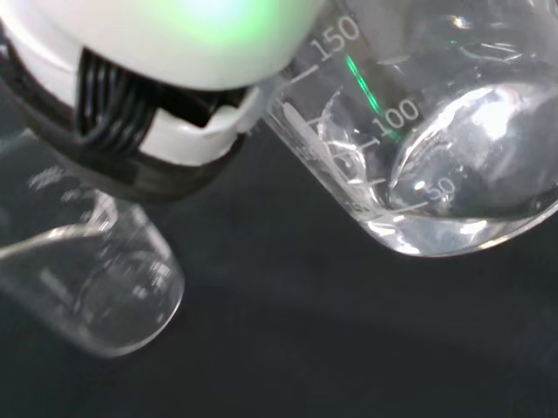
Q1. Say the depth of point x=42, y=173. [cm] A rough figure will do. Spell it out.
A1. thirty-seven centimetres

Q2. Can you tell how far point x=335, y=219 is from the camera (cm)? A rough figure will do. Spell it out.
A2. twenty-nine centimetres

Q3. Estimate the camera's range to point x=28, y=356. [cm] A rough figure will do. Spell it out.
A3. twenty-eight centimetres

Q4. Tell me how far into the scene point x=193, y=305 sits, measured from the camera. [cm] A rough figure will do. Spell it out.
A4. twenty-eight centimetres

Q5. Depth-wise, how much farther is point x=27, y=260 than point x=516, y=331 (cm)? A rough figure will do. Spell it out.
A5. eight centimetres

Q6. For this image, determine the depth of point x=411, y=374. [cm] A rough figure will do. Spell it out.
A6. twenty-four centimetres

